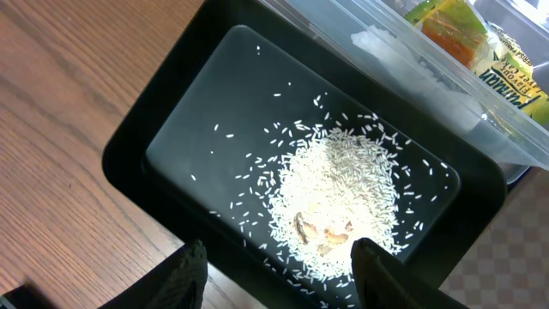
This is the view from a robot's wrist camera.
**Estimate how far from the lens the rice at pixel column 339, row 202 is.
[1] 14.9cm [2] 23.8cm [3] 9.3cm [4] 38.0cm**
2

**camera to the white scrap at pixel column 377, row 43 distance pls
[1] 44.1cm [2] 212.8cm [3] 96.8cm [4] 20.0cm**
4

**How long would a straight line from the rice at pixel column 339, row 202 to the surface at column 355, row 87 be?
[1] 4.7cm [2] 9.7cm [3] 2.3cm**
2

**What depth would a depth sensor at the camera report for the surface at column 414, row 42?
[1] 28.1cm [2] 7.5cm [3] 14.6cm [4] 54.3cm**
3

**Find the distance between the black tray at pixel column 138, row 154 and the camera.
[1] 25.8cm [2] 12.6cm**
1

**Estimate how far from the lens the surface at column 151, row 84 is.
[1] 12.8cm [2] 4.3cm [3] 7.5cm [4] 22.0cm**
4

